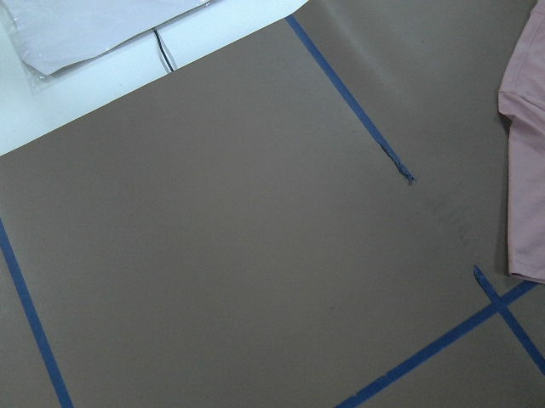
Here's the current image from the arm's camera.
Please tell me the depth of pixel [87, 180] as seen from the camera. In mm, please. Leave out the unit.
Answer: 431
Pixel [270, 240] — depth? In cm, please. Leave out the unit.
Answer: 41.0
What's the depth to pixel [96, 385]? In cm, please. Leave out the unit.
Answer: 37.1
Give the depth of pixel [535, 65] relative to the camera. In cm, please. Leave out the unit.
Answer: 46.7
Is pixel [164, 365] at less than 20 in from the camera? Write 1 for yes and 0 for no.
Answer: 1
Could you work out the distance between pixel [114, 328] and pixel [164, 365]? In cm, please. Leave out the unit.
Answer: 6.2
